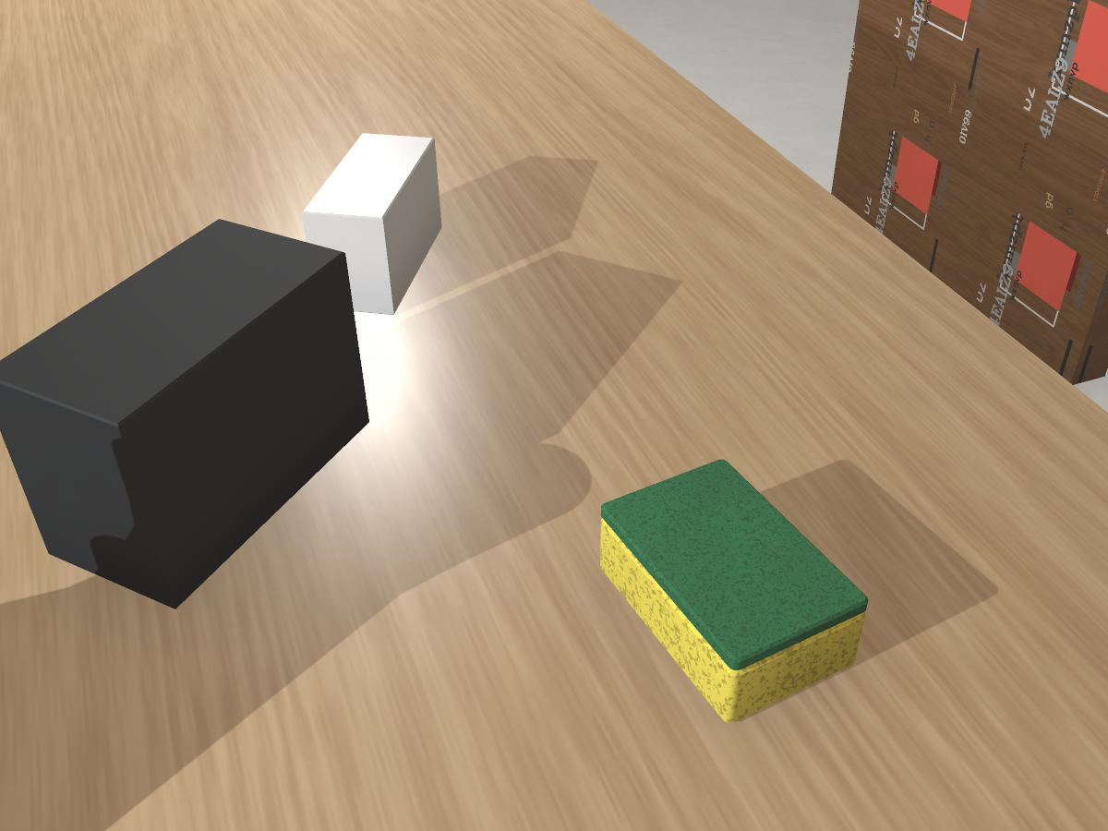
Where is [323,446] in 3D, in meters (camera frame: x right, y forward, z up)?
(-0.100, 0.502, -0.013)

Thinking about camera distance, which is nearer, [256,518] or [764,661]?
[764,661]

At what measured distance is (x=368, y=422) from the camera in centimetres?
53.1

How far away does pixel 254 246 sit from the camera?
1.575 ft

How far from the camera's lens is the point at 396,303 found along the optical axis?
0.605 metres

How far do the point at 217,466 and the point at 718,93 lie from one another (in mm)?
2392

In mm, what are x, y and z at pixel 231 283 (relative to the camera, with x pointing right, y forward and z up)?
(-128, 457, 52)

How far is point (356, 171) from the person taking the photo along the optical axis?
2.002 feet

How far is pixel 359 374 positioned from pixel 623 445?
0.400 ft

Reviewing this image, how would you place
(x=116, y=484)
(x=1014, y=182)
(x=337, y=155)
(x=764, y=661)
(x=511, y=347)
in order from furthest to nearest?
(x=1014, y=182), (x=337, y=155), (x=511, y=347), (x=116, y=484), (x=764, y=661)

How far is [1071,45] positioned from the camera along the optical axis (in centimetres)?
158.0

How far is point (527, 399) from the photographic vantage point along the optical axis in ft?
1.787

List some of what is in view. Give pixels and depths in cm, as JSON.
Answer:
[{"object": "sponge", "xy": [730, 588], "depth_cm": 39.9}]

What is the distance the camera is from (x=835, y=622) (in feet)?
1.282

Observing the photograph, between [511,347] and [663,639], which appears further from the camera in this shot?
[511,347]

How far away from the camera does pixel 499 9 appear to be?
983 mm

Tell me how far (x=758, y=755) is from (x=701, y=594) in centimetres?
5.6

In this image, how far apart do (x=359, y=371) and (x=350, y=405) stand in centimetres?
1.6
